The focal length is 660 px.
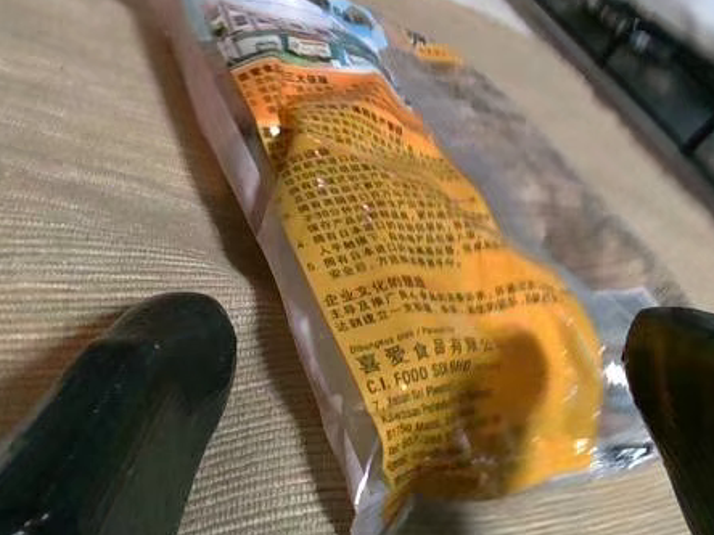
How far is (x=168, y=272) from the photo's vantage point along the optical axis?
4.60 inches

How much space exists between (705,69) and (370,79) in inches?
17.11

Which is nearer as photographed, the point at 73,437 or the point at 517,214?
the point at 73,437

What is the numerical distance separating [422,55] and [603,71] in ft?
0.735

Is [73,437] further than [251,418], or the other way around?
[251,418]

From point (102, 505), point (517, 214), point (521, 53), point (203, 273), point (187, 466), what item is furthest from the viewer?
point (521, 53)

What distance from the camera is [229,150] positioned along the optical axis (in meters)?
0.129

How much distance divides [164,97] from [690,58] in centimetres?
45.1

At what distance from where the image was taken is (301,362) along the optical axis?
10.6 cm

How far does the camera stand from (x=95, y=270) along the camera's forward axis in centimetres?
10.9

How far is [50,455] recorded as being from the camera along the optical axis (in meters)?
0.060

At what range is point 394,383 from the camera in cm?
9.7

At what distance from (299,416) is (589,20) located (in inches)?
17.08

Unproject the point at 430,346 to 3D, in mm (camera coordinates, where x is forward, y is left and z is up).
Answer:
(101, -11, -12)

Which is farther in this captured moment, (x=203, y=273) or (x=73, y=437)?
(x=203, y=273)

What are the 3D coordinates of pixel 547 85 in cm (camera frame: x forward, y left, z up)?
(33.1, -9.8, 9.3)

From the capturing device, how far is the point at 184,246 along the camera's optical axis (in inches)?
4.85

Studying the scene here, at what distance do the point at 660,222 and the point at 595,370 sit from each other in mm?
179

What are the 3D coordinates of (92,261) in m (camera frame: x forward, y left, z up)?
(0.110, 0.044, 0.001)

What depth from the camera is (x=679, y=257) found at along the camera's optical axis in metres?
0.254

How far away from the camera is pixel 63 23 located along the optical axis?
0.511 ft

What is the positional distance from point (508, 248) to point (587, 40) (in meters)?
0.338

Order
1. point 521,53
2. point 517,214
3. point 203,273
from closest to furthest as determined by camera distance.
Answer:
point 203,273, point 517,214, point 521,53
